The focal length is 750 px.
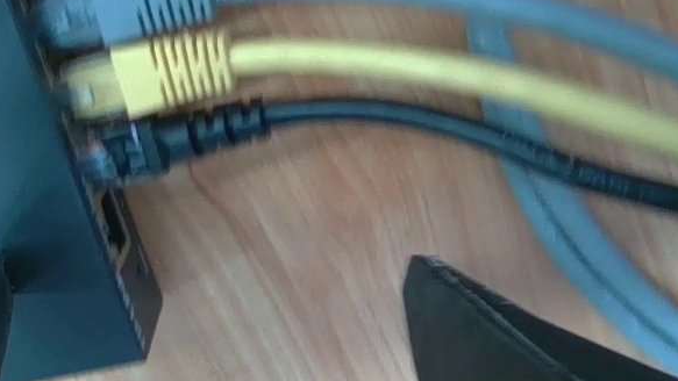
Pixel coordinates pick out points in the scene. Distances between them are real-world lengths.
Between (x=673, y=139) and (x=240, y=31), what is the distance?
3.31 inches

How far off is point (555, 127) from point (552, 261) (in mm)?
33

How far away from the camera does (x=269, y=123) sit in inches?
5.75

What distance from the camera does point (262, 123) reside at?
0.472 ft

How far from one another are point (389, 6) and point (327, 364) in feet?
0.29

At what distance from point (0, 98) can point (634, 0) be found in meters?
0.12

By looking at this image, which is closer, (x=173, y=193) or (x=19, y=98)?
(x=19, y=98)

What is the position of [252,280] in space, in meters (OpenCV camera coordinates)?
(-0.021, 0.021, 0.176)

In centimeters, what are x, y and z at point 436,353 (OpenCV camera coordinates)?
(1.6, 2.8, 13.4)

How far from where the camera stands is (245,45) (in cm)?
13.7

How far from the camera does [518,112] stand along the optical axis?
160mm

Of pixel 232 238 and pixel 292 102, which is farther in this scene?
pixel 232 238

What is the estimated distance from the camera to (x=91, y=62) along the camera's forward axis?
5.27 inches

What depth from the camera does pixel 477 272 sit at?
18.0 cm

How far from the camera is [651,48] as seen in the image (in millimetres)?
151

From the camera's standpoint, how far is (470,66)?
140 millimetres

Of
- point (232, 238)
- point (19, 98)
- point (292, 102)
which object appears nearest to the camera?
point (19, 98)

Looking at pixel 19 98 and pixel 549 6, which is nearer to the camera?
pixel 19 98

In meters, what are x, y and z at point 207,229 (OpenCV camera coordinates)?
(-0.030, 0.009, 0.170)

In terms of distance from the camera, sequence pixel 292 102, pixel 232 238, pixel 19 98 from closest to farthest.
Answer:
pixel 19 98 → pixel 292 102 → pixel 232 238

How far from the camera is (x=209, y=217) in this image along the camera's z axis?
0.17 m

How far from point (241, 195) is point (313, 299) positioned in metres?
0.03

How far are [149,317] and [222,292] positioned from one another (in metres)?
0.02
